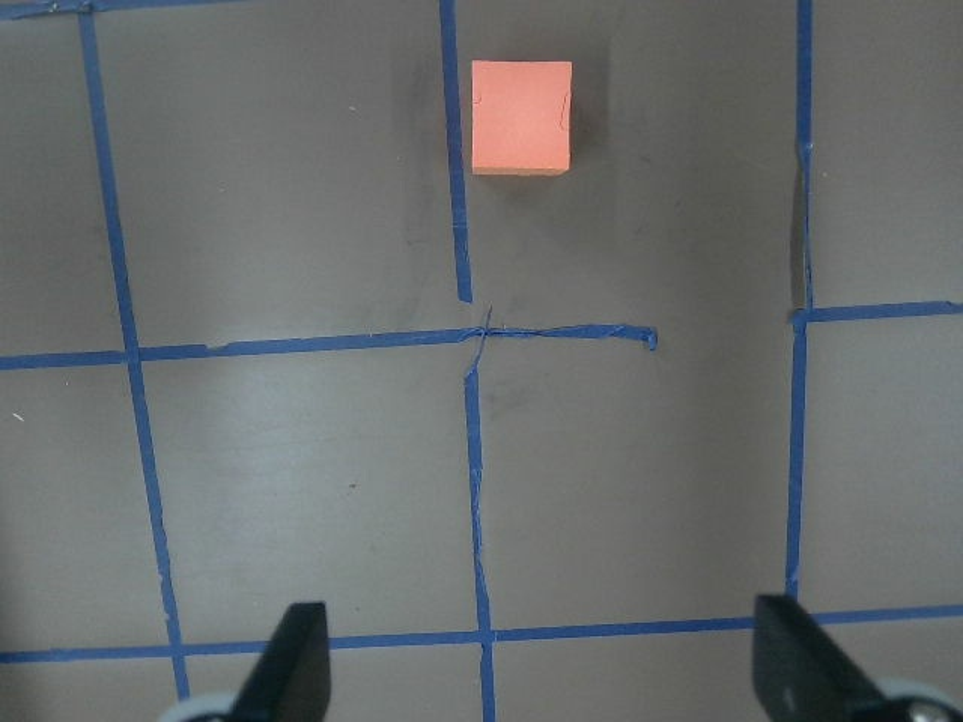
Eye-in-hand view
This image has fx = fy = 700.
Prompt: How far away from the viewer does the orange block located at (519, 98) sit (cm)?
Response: roughly 41.7 cm

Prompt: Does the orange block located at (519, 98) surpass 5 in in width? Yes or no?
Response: no

